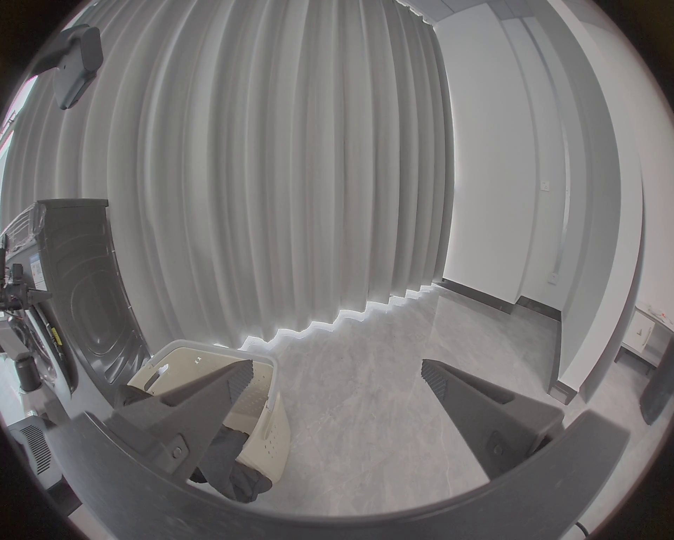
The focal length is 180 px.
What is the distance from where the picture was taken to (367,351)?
908 millimetres

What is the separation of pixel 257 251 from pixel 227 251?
14.0cm

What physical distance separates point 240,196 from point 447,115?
1.805 m

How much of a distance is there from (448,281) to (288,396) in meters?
1.674

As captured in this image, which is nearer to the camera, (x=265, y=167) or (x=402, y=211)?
(x=265, y=167)

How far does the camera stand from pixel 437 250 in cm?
155.8

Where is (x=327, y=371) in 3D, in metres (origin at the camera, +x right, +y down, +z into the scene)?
(-0.046, 0.471, 0.779)

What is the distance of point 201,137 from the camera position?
52.3cm

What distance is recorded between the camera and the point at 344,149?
908 mm

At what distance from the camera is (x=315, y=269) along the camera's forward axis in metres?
1.006

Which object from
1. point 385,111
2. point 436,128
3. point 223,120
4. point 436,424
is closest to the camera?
point 436,424

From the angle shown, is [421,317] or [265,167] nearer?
[265,167]

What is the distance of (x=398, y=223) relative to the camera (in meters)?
1.205

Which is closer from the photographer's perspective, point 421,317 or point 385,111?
point 385,111

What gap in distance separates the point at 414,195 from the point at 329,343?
43.11 inches

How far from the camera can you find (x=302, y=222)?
33.77 inches

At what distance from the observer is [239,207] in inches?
28.31

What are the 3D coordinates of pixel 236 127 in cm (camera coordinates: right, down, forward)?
(-43.5, -61.4, 60.3)

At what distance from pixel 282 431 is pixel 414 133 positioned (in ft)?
5.361

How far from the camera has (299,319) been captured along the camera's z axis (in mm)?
1003

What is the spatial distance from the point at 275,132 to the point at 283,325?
3.277ft

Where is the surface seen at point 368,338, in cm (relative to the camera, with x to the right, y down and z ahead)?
(18.0, 39.4, 100.4)

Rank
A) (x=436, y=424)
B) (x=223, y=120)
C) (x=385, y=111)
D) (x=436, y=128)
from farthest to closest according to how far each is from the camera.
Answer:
(x=436, y=128)
(x=385, y=111)
(x=223, y=120)
(x=436, y=424)
